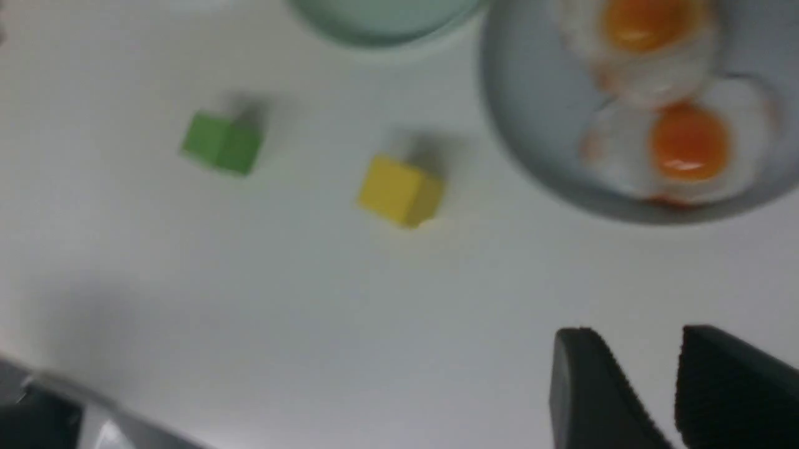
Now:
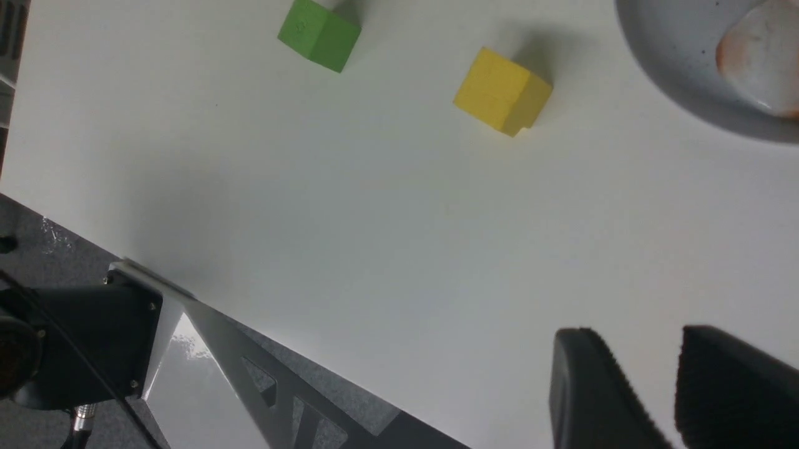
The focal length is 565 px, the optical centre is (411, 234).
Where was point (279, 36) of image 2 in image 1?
[184, 147]
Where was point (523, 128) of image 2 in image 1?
[423, 221]
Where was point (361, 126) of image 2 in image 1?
[270, 229]
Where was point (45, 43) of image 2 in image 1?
out of view
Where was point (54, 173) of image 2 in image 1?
out of view
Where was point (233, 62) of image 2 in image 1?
[137, 175]
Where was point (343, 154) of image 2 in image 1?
[253, 258]
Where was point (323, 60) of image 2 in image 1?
[227, 168]
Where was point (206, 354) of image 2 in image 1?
out of view
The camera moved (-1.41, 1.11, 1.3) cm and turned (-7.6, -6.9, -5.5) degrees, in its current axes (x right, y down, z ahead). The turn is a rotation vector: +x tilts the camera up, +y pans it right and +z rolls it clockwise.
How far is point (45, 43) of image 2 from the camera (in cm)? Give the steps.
In image 1: out of view, so can't triangulate
Estimated depth ≈ 65.1 cm
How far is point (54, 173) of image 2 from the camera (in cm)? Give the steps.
In image 1: out of view, so can't triangulate
Estimated depth ≈ 63.6 cm
